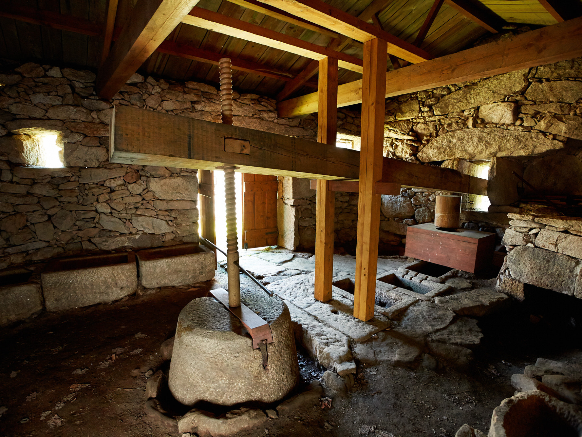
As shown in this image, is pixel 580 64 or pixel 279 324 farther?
pixel 580 64

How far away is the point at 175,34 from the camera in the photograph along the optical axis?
3.52m

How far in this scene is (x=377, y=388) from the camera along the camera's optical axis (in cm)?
219

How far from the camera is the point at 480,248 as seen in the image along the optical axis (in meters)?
3.77

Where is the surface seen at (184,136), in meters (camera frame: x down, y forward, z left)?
(-0.43, 1.44, 0.56)

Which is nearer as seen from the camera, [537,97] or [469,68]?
[469,68]

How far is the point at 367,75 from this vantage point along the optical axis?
108 inches

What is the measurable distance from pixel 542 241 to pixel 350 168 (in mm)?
2711

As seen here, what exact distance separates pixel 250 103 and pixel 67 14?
272 centimetres

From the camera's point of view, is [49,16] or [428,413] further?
[49,16]

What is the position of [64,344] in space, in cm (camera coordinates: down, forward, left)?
(126, 270, 226)

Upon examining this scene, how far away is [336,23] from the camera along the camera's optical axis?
2.42 meters

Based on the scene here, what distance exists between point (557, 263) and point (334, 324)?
9.00 feet

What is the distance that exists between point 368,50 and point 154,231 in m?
3.84

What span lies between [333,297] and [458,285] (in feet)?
5.94

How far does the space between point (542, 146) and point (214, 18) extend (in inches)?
184

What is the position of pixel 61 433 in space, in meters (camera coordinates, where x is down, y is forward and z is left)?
(1.42, 1.79, 1.52)

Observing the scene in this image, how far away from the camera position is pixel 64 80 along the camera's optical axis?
365 centimetres

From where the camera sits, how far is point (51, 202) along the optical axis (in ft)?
12.1

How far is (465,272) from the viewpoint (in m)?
4.32

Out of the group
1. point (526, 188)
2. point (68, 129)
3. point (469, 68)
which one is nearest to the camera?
point (469, 68)

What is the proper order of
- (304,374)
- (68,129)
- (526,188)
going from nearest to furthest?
(304,374) < (68,129) < (526,188)

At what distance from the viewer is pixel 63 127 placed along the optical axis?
367 centimetres
